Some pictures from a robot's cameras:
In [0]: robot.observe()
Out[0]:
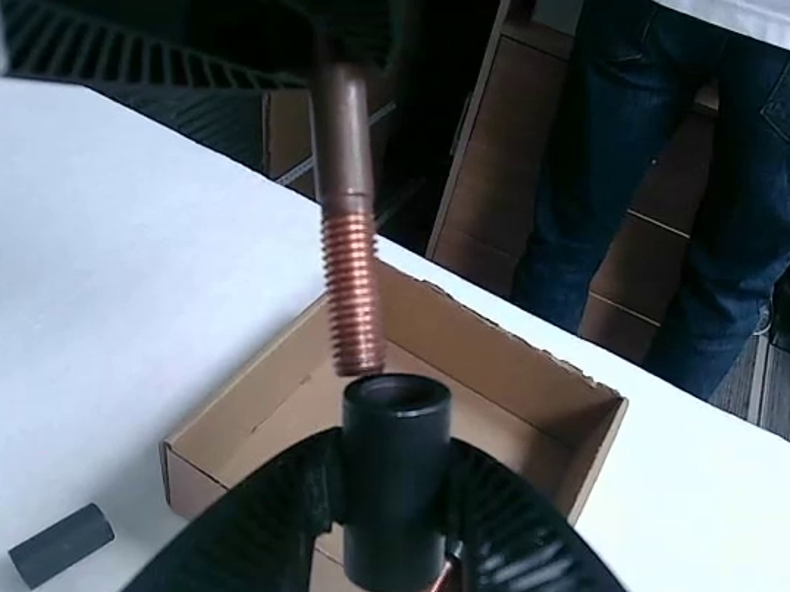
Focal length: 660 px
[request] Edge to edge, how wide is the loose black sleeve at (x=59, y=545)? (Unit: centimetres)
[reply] 1.7 centimetres.
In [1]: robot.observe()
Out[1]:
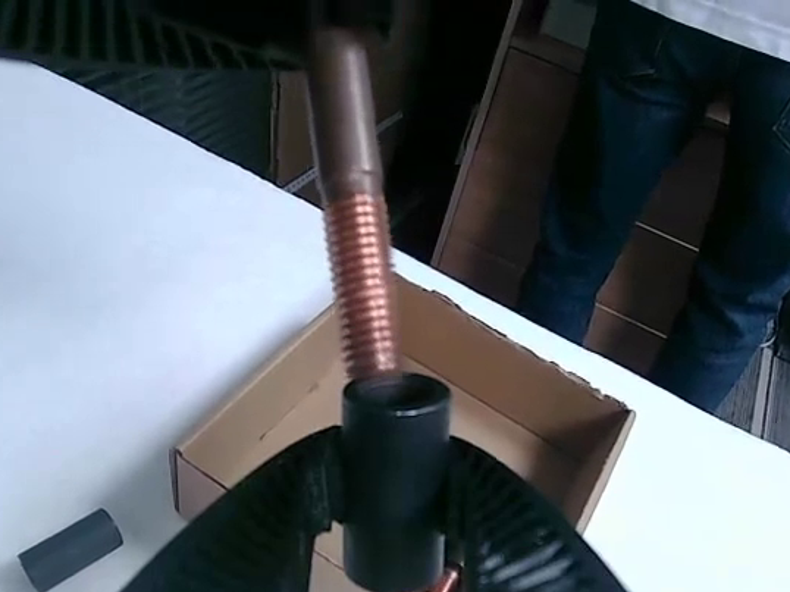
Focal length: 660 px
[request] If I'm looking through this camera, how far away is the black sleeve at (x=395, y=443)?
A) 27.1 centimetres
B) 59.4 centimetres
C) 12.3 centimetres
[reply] C
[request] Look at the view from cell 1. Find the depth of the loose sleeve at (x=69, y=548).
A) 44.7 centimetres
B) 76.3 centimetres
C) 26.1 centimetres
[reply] C
